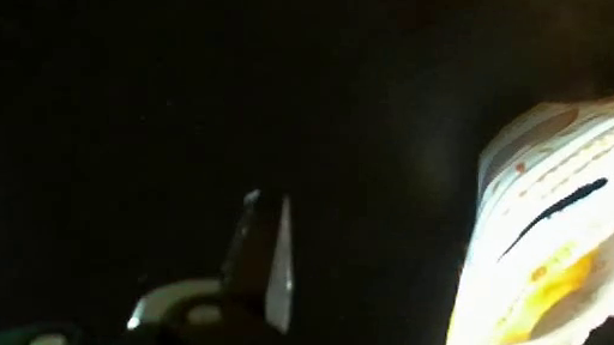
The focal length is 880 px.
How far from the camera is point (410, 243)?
0.445 m

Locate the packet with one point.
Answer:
[539, 212]

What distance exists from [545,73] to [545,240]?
14.9 centimetres

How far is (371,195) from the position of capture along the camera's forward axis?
17.40 inches

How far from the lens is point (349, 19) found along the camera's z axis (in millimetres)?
422

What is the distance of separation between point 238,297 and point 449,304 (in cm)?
34.0

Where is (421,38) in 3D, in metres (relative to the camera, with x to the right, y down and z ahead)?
(0.056, -0.065, 0.419)

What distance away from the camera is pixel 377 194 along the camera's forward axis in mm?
441

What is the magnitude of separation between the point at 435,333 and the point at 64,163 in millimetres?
210

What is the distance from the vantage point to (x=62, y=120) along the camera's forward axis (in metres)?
0.454

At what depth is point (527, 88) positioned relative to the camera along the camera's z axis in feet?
1.369

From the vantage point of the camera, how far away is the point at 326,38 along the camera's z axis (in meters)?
0.425

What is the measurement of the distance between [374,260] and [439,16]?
0.128 metres

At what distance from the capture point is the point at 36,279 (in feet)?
1.569

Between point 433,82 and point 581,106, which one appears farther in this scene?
point 433,82

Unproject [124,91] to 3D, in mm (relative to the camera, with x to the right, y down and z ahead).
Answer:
(-91, -41, 446)
